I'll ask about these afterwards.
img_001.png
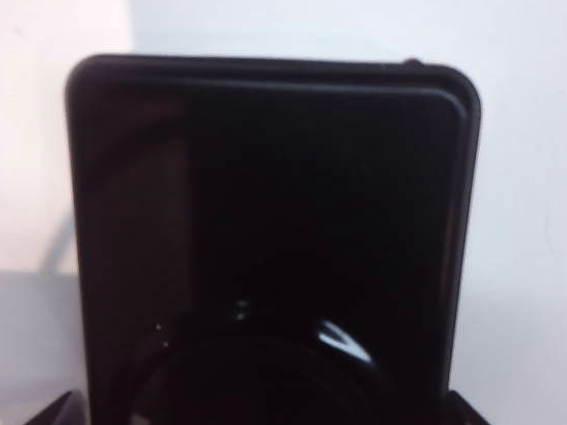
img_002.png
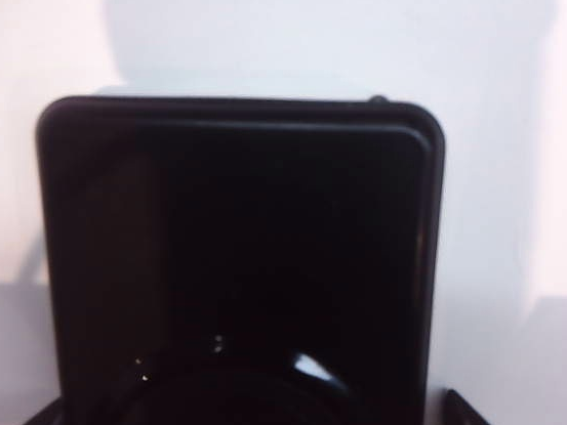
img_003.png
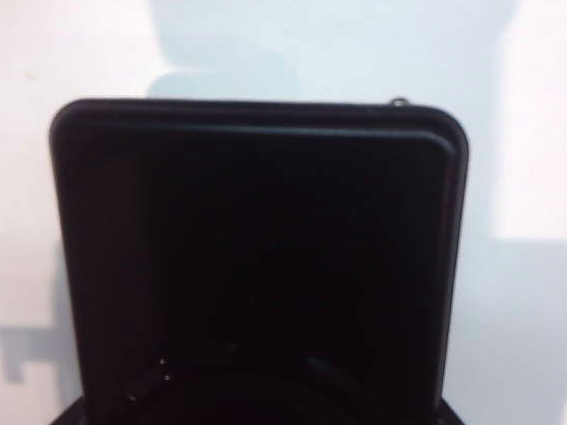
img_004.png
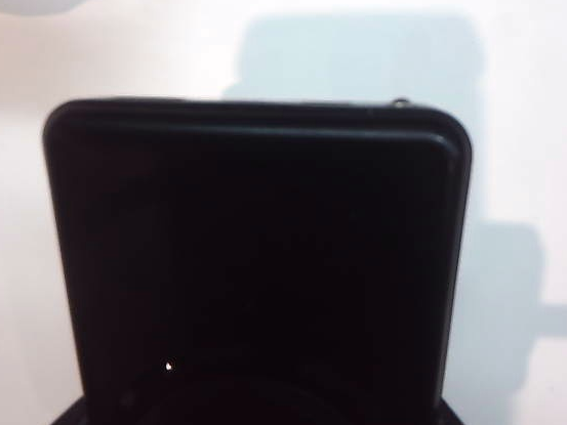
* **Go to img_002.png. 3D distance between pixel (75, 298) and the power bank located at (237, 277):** 3.0cm
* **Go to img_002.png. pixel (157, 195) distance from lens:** 8.3cm
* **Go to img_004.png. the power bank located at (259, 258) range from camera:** 7.5cm
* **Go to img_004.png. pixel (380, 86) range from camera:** 16.4cm
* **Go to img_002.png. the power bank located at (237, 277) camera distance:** 8.5cm
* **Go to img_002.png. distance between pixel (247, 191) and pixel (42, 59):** 4.5cm
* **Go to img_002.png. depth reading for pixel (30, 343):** 10.3cm
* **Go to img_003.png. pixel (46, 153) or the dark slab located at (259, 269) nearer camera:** the dark slab located at (259, 269)
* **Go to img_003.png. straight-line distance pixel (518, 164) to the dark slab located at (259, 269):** 7.5cm
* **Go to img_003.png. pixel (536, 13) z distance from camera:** 10.4cm
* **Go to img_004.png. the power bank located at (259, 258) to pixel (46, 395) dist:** 16.5cm
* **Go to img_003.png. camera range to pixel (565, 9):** 10.3cm
